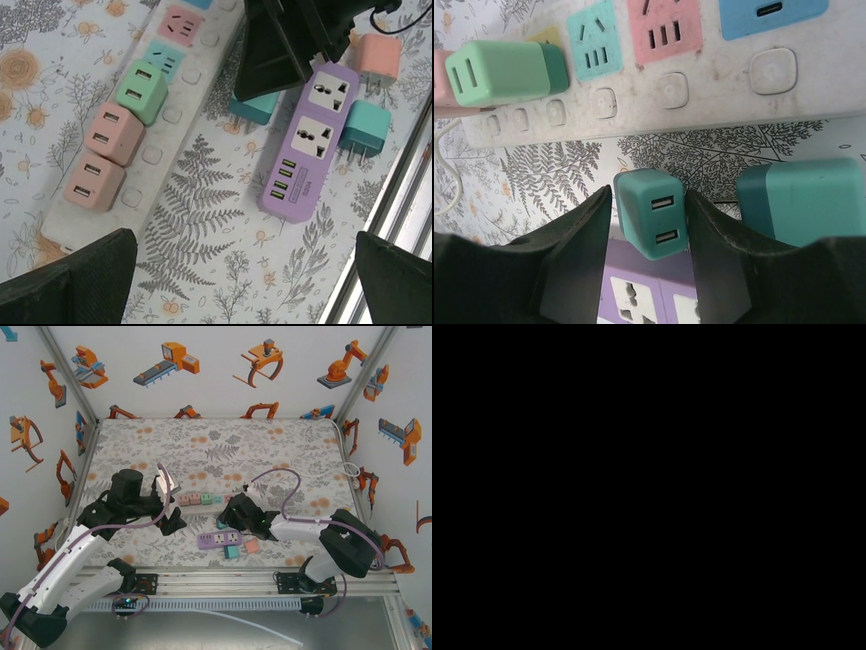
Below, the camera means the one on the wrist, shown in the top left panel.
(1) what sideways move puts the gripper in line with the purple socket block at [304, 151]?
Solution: 0.055 m right.
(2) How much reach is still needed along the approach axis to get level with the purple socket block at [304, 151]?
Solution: 0.162 m.
